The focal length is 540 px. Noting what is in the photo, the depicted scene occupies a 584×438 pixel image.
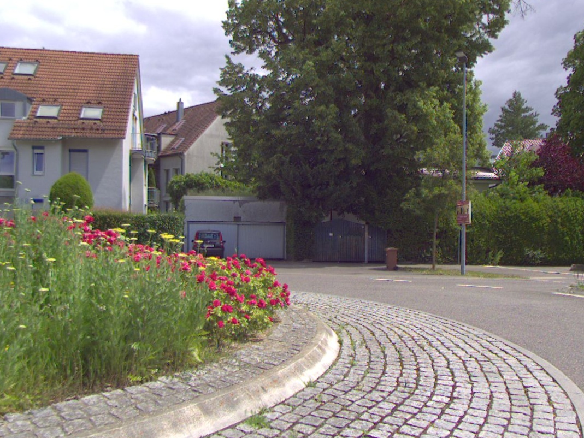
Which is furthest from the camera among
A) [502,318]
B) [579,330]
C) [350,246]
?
[350,246]

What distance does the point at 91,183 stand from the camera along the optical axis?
29.6 meters

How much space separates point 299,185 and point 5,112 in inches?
699

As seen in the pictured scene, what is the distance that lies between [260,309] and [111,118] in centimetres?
2630

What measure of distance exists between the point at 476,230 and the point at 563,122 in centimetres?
1182

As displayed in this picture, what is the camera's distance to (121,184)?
99.6ft

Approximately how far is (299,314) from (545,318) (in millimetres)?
4495

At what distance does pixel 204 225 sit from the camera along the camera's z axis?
3069cm

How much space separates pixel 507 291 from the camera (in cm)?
1338

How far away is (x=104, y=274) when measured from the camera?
165 inches

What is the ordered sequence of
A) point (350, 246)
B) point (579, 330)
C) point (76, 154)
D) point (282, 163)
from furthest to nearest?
point (76, 154), point (350, 246), point (282, 163), point (579, 330)

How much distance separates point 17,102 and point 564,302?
2830cm

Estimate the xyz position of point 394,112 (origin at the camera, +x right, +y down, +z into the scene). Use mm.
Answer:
(4717, -4703, 24682)

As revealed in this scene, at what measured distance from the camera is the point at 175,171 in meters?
41.6

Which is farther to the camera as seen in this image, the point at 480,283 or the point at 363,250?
the point at 363,250

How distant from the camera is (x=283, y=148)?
26.7 m

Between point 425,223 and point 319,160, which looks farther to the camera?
point 425,223

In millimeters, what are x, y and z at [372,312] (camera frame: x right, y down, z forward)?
(1434, 1596, 9557)

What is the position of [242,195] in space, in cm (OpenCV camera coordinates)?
(-285, -130, 3100)

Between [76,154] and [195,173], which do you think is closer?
[76,154]

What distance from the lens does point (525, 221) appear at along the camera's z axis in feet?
92.5

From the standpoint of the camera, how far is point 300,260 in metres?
25.5

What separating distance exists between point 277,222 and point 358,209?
4811mm
